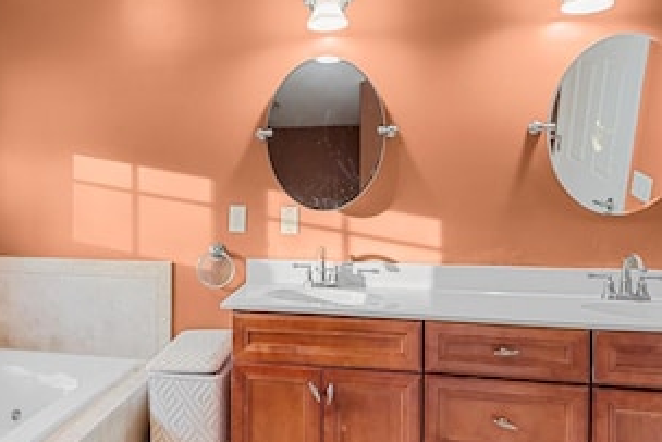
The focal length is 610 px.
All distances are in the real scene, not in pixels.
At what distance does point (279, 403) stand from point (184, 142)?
1.18 metres

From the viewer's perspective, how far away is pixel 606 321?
2.00 m

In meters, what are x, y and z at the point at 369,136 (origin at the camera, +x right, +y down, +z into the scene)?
(0.13, -0.34, 2.54)

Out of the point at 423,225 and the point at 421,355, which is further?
the point at 423,225

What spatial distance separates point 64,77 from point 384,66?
1419mm

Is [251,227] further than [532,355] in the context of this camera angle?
Yes

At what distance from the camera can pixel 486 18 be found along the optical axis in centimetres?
252

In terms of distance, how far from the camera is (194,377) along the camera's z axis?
2.09 metres

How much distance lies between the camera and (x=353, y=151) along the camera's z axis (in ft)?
8.35

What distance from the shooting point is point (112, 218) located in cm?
260

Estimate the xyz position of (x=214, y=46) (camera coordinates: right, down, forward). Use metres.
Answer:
(-0.51, -0.75, 2.57)

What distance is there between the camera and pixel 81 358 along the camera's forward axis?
238 cm

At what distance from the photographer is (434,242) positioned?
2.54 m

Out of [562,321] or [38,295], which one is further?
[38,295]

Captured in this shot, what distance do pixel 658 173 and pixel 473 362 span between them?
1.08 meters

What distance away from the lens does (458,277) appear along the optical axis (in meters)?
2.52

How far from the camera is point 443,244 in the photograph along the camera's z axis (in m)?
2.54

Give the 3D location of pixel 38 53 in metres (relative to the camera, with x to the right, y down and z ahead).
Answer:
(-1.36, -0.78, 2.60)

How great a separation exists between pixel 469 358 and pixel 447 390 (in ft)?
0.40

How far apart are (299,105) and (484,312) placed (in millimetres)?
1084

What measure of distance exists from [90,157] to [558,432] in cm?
205
